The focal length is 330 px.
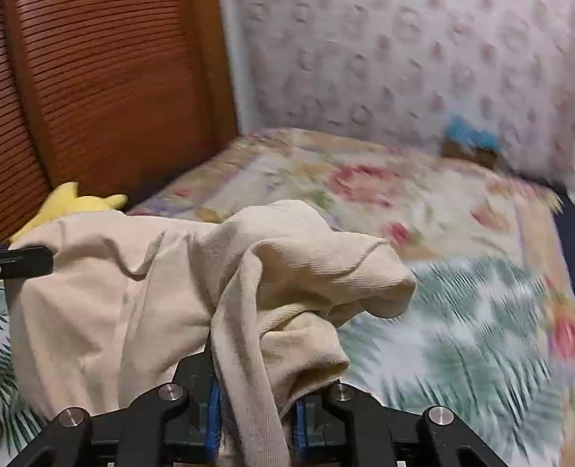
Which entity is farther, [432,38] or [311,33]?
[311,33]

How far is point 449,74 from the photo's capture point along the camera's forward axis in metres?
1.500

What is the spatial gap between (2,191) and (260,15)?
1.791 metres

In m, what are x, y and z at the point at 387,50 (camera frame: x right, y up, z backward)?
(0.572, 1.011, -1.581)

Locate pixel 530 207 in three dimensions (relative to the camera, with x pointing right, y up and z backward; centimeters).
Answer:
(95.1, 11.2, -103.8)

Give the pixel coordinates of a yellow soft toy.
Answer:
(76, 207)

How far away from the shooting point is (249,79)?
206.0 cm

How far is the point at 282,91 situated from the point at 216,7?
0.708 m

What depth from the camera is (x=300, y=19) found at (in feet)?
5.509

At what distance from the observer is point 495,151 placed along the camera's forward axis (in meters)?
1.574

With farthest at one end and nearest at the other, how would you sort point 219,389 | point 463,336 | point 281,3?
point 281,3, point 463,336, point 219,389

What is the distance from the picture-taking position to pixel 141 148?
101.5 centimetres

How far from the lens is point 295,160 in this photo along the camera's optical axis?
135.6 centimetres

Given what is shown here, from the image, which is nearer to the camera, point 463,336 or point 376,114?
point 463,336

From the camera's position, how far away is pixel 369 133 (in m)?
1.902

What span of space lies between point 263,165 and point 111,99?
2.112 feet

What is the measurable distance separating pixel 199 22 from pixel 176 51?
18.6 cm

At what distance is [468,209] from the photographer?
1030mm
